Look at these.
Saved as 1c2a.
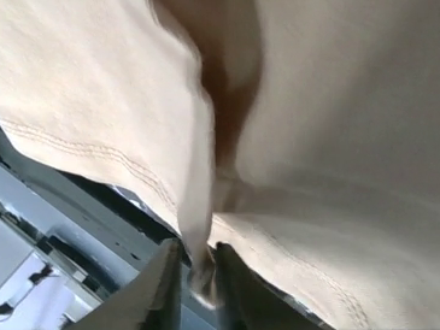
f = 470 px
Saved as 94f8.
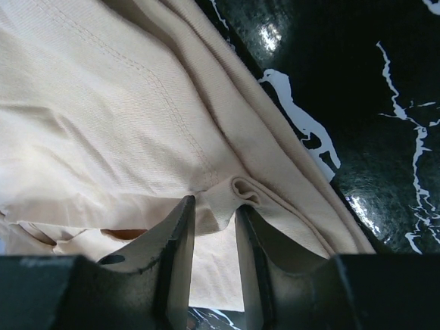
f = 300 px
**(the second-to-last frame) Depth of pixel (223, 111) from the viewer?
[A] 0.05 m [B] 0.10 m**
[B] 0.10 m

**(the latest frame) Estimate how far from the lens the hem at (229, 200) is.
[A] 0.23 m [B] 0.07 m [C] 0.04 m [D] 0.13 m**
[D] 0.13 m

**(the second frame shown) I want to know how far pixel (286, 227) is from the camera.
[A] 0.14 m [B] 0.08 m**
[A] 0.14 m

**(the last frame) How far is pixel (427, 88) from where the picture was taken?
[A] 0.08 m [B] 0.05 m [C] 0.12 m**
[A] 0.08 m

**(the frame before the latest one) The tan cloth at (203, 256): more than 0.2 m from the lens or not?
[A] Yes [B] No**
[B] No

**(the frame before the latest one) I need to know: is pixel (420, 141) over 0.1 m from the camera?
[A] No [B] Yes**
[A] No

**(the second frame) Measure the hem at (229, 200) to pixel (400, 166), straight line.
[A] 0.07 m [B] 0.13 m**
[A] 0.07 m

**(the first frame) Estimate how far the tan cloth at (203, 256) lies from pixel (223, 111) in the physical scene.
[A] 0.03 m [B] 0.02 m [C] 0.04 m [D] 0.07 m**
[C] 0.04 m

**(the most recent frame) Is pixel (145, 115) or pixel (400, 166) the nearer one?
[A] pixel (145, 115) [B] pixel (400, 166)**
[B] pixel (400, 166)

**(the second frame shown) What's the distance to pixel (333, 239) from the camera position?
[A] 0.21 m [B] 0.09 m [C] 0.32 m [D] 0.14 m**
[D] 0.14 m

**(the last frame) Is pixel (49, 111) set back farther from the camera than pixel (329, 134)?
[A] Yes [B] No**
[A] Yes

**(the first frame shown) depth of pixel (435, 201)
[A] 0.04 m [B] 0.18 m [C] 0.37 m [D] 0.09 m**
[D] 0.09 m

